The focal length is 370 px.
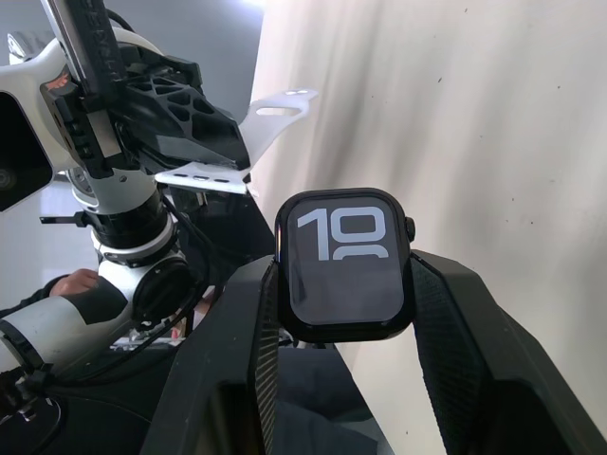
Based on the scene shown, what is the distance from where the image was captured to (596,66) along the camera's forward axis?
0.355ft

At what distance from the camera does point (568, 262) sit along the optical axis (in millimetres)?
111

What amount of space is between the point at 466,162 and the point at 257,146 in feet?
0.29

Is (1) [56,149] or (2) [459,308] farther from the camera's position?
(1) [56,149]

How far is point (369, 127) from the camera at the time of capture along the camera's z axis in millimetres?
241

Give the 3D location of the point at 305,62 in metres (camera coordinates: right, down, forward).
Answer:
(0.003, -0.170, 0.390)

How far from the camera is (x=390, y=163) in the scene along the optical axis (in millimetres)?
213

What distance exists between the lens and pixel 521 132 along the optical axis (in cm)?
13.0

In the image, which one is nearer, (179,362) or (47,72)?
(179,362)

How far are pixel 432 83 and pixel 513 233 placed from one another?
0.292 ft

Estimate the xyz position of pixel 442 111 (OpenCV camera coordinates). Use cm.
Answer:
(6.5, -5.3, 17.3)

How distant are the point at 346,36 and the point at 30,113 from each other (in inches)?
8.98

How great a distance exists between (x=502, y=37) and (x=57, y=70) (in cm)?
17.6

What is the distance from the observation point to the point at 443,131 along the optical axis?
0.17 m

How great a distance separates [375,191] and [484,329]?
51mm

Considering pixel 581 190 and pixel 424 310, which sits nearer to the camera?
pixel 424 310

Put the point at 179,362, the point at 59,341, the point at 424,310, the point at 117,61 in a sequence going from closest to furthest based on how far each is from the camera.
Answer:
the point at 179,362
the point at 424,310
the point at 117,61
the point at 59,341

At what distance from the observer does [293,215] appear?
0.10 m

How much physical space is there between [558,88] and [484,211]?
48 mm

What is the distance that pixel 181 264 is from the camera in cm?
33.8

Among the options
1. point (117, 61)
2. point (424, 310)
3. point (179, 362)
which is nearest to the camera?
point (179, 362)

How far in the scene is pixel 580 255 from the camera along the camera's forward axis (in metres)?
0.11

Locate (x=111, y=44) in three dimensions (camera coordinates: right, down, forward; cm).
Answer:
(-7.1, -6.6, 13.6)
